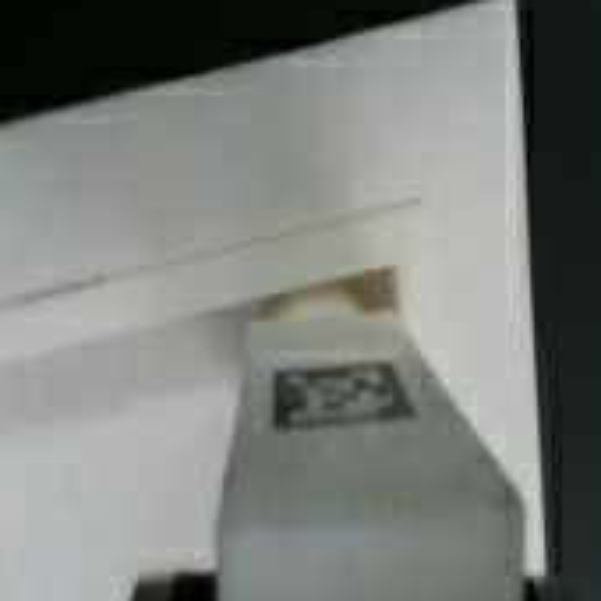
**Question:** What's the depth of pixel (507, 348) in this frame?
(A) 26 centimetres
(B) 5 centimetres
(C) 12 centimetres
**Answer:** (C) 12 centimetres

**Question:** What is the depth value of pixel (486, 86)?
(A) 11 centimetres
(B) 16 centimetres
(C) 8 centimetres
**Answer:** (A) 11 centimetres

**Question:** What distance separates pixel (422, 118) from the camera?
(A) 6 centimetres
(B) 11 centimetres
**Answer:** (B) 11 centimetres

**Question:** What depth would a depth sensor at the camera report for pixel (454, 348)?
(A) 12 centimetres
(B) 19 centimetres
**Answer:** (A) 12 centimetres

